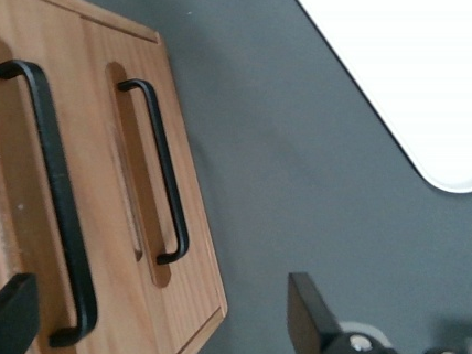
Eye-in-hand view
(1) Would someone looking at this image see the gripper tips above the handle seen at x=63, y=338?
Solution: Yes.
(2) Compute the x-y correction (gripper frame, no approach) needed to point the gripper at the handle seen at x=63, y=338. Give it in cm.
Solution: You'd move 6.0 centimeters left and 7.2 centimeters down.
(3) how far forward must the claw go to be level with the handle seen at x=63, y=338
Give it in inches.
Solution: Approx. 3.0 inches.
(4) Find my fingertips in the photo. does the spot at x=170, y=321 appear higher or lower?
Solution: The spot at x=170, y=321 is lower in the photo.
